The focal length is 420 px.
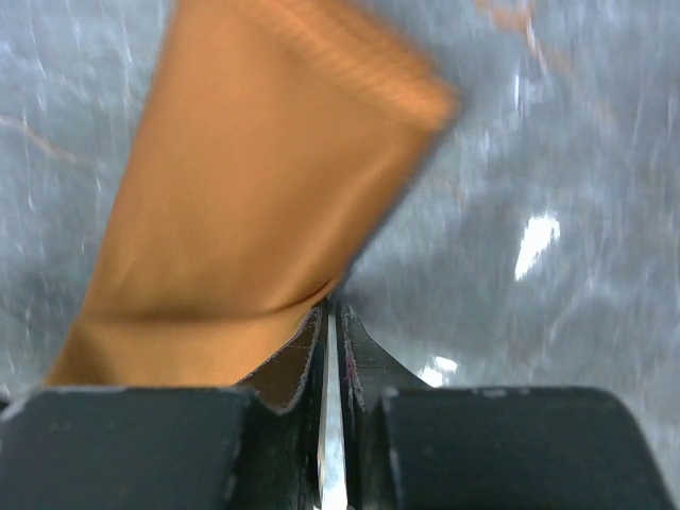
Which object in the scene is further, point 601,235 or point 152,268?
point 152,268

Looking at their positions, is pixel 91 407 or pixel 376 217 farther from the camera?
pixel 376 217

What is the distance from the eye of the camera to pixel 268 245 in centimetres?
13.3

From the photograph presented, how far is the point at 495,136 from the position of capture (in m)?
0.121

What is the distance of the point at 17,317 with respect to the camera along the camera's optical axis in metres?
0.215

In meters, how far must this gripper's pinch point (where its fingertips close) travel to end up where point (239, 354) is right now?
0.037

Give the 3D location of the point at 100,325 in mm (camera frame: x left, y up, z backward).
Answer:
(100, -29, -173)

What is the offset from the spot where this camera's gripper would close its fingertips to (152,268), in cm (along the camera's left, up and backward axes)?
(6.7, 1.6, -0.4)

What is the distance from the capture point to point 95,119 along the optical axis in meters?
0.165

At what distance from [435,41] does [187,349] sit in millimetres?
134

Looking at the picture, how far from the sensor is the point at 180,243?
0.476ft

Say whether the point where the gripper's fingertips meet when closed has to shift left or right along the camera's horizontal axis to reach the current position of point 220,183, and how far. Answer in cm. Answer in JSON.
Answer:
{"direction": "left", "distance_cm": 3.5}

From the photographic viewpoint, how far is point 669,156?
4.29 inches

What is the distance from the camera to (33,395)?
3.5cm

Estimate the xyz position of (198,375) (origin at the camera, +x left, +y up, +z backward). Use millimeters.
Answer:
(54, -46, -159)

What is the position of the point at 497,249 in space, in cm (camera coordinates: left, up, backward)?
(-5.0, 0.2, -13.0)

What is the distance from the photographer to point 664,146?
0.109 meters

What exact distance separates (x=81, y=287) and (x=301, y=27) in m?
0.160

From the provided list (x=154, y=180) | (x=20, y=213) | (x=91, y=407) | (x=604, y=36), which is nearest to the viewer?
(x=91, y=407)

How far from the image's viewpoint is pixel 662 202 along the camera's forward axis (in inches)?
4.42

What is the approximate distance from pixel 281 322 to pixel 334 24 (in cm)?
9.1

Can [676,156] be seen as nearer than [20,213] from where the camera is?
Yes

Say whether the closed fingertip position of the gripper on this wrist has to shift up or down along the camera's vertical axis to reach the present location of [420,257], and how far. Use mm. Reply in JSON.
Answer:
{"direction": "up", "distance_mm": 20}

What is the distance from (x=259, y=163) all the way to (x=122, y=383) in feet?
0.385

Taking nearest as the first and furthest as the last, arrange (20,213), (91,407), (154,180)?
(91,407), (154,180), (20,213)

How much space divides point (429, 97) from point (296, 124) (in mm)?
37

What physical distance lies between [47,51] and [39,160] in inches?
1.80
